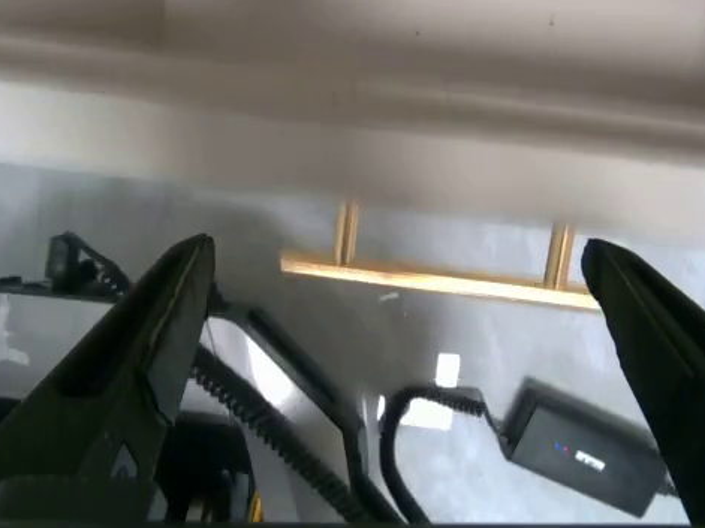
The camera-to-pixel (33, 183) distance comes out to 685 mm.
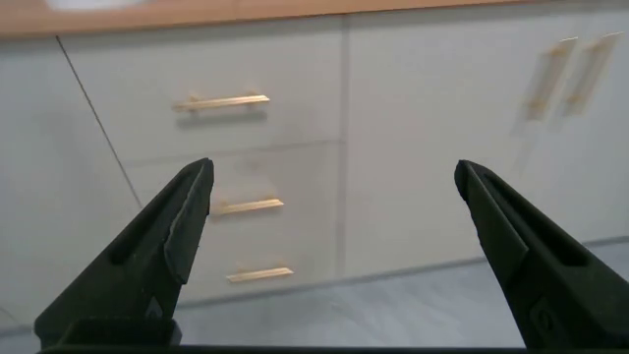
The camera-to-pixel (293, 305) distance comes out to 927 mm.
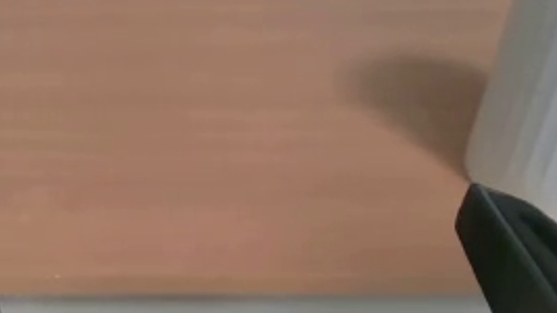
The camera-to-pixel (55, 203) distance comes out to 507 mm.
